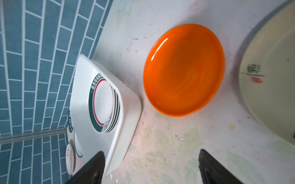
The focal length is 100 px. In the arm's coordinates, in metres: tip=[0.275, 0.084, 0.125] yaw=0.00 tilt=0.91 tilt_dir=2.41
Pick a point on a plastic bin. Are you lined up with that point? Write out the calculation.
Plastic bin: at (127, 108)
Going straight down, the gripper lands at: (195, 132)
Gap right in the picture ~ -0.106 m
Gap up in the picture ~ 0.038 m
Picture right, in the arm's axes = (cos(yaw), sin(yaw)) = (cos(0.00), sin(0.00)) = (1.000, 0.000)
Picture up, in the arm's axes = (-sin(yaw), cos(yaw)) = (0.000, 1.000)
Move = gap right * picture right + gap up * picture up = -0.106 * (1.000, 0.000) + 0.038 * (0.000, 1.000) = (-0.106, 0.038) m
New position = tip + move = (0.275, 0.084) + (-0.106, 0.038) = (0.169, 0.122) m
Length of the move = sqrt((-0.106)**2 + 0.038**2) = 0.113 m
Lined up (within 0.02 m)? 0.113 >= 0.02, so no
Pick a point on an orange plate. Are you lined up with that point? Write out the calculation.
Orange plate: at (183, 68)
Going straight down, the gripper lands at: (195, 132)
Gap right in the picture ~ -0.013 m
Gap up in the picture ~ 0.106 m
Picture right, in the arm's axes = (cos(yaw), sin(yaw)) = (cos(0.00), sin(0.00)) = (1.000, 0.000)
Picture up, in the arm's axes = (-sin(yaw), cos(yaw)) = (0.000, 1.000)
Move = gap right * picture right + gap up * picture up = -0.013 * (1.000, 0.000) + 0.106 * (0.000, 1.000) = (-0.013, 0.106) m
New position = tip + move = (0.275, 0.084) + (-0.013, 0.106) = (0.262, 0.190) m
Length of the move = sqrt((-0.013)**2 + 0.106**2) = 0.107 m
Lined up (within 0.02 m)? 0.107 >= 0.02, so no
